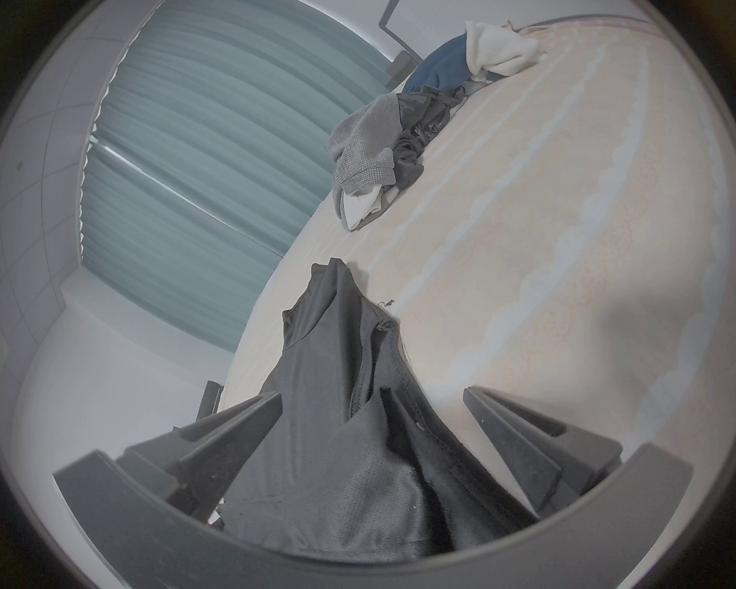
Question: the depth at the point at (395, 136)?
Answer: 26.4 cm.

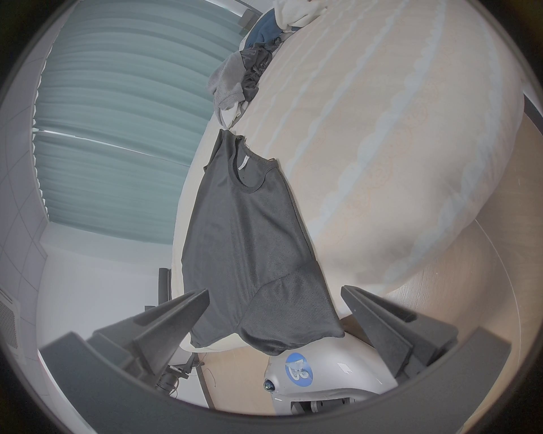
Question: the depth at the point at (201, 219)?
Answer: 42.3 cm.

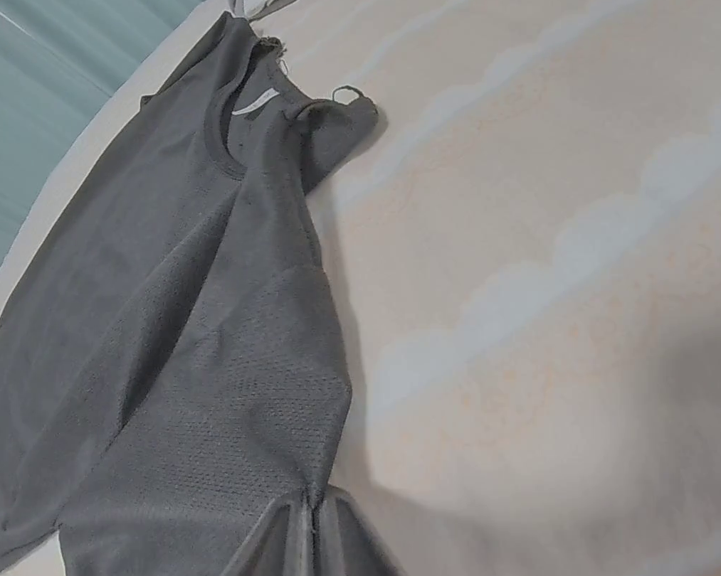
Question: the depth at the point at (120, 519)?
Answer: 11.5 cm.

